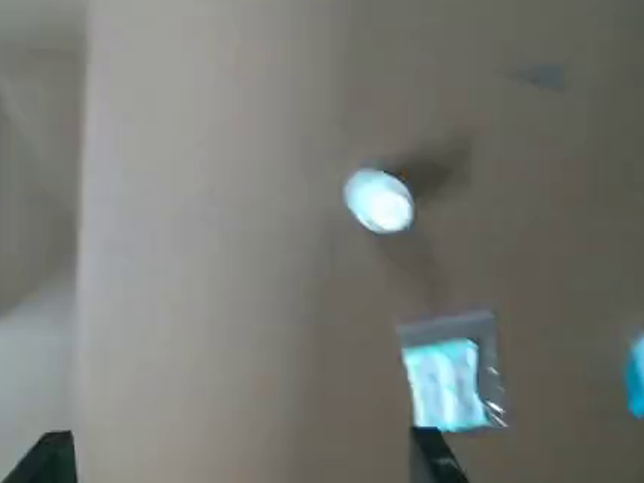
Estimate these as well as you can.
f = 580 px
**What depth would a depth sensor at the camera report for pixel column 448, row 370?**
~570 mm

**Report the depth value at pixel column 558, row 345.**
~574 mm

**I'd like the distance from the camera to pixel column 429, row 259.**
~548 mm

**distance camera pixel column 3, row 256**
~522 mm

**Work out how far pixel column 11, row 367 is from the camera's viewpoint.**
~545 mm

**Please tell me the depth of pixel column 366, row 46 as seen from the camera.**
~505 mm

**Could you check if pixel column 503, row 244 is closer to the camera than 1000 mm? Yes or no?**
yes

